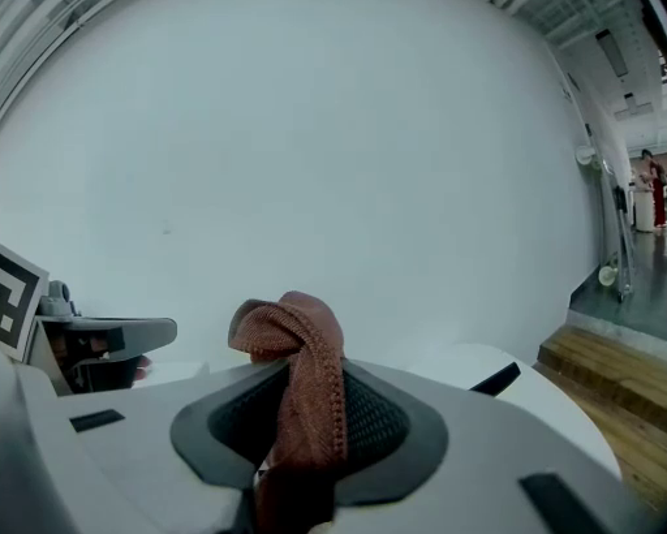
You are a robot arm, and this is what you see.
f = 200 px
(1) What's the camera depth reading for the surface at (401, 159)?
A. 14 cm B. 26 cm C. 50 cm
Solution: C. 50 cm
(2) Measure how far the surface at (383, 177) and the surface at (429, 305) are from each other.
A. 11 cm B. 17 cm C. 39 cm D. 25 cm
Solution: C. 39 cm
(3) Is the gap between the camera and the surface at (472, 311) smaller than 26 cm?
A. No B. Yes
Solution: A. No
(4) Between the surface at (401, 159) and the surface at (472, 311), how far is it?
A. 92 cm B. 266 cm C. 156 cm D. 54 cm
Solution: D. 54 cm
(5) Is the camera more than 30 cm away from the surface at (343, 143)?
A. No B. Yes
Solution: B. Yes
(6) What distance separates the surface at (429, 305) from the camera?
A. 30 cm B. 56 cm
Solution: B. 56 cm
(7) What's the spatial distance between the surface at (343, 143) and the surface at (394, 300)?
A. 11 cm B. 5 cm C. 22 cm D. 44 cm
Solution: D. 44 cm
